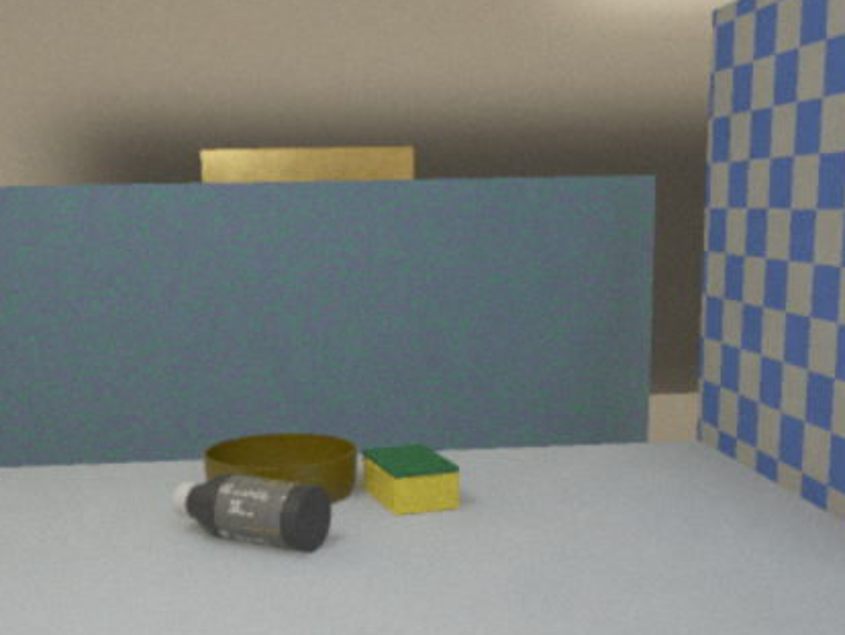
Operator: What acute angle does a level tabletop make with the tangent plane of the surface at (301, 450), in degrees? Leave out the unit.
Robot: 85
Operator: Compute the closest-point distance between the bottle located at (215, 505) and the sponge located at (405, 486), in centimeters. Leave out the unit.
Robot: 8.8
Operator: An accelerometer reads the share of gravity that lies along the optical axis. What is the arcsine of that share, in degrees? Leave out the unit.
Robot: 6
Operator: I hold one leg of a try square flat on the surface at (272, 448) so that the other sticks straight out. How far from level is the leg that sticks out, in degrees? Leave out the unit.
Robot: 4
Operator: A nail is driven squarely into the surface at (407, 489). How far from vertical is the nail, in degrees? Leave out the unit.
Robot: 89
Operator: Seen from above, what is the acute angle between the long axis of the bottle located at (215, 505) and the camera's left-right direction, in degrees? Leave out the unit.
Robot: 27
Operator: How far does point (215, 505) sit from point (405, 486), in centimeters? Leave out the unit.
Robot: 17.6
